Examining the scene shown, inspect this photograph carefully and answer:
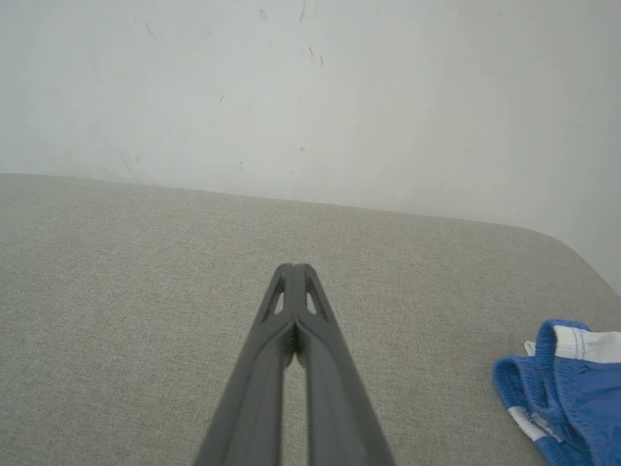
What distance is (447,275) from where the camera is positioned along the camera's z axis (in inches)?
14.43

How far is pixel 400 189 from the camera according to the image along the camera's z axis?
63.0 centimetres

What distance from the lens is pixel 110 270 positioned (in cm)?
31.5

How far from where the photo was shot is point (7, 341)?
0.246m

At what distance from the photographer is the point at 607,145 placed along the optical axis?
538 millimetres

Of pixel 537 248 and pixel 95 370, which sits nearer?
pixel 95 370

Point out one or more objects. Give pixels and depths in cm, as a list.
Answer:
- crumpled garment (609, 398): 21.4 cm

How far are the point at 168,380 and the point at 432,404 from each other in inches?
7.79

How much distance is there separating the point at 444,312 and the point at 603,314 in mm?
194

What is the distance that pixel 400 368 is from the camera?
25.9cm

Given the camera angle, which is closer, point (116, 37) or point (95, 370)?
point (95, 370)

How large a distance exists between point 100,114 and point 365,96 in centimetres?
52.1

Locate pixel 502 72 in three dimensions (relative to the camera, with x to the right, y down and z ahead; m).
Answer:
(0.297, -0.250, 0.496)

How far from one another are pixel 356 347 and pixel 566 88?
536mm

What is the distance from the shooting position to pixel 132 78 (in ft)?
1.862

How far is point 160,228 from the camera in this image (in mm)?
391

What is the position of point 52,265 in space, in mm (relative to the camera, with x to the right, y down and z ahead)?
(-272, 34, 318)

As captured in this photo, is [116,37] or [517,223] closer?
[116,37]
